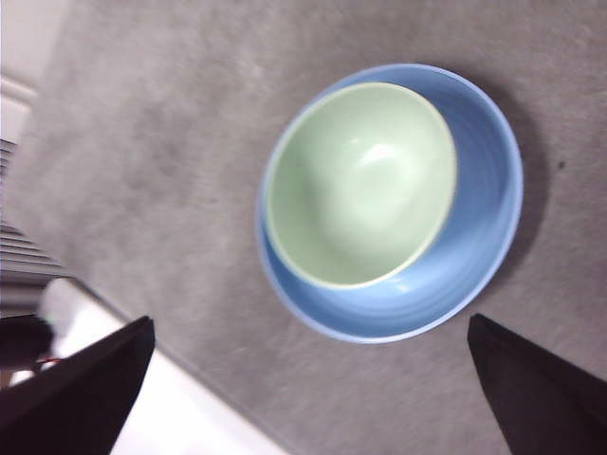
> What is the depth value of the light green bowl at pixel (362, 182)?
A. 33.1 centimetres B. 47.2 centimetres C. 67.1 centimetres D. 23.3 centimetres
A. 33.1 centimetres
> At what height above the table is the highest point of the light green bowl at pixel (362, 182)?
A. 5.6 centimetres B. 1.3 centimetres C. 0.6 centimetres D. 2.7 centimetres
A. 5.6 centimetres
